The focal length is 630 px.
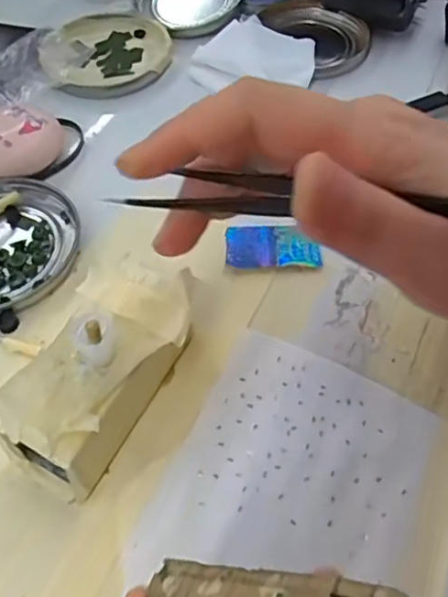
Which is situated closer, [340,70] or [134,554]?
[134,554]

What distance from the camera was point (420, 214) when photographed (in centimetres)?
16.3

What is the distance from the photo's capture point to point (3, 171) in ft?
1.056

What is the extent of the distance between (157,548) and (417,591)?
87 millimetres

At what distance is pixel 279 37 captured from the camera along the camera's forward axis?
38.8 cm

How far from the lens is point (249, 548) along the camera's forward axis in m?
0.230

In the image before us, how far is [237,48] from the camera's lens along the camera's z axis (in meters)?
0.375

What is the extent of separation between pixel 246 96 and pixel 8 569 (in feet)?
0.577

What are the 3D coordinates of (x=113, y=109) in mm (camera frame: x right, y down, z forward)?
(-66, -112, 362)

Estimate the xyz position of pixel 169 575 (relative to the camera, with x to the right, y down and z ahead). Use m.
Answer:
(-0.014, 0.074, 0.186)

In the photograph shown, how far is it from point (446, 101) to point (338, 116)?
0.683 feet

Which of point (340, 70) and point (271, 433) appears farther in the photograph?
point (340, 70)

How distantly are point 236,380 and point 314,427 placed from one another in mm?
36

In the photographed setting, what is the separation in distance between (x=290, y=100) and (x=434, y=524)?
156 mm

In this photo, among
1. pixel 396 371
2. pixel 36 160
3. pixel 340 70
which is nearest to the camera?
pixel 396 371

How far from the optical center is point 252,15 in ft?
1.317

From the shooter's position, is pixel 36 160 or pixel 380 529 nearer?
pixel 380 529

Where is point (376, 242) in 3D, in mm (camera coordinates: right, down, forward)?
(40, -15, 163)

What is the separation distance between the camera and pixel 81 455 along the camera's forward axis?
0.724 ft

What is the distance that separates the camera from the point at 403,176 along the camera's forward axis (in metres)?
0.168

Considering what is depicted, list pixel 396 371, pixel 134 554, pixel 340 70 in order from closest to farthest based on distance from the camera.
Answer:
pixel 134 554, pixel 396 371, pixel 340 70

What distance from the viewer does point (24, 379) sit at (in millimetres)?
226

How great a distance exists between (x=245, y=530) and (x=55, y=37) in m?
0.314
